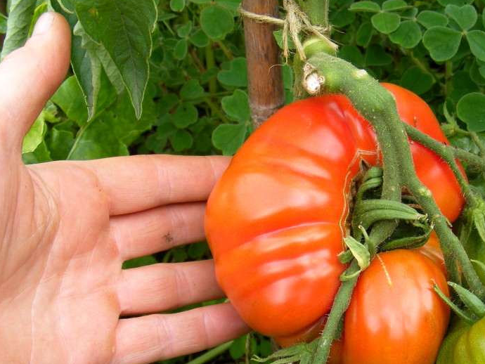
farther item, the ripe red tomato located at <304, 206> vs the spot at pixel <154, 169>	The spot at pixel <154, 169>
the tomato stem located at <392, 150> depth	37 cm
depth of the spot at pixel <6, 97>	40 cm
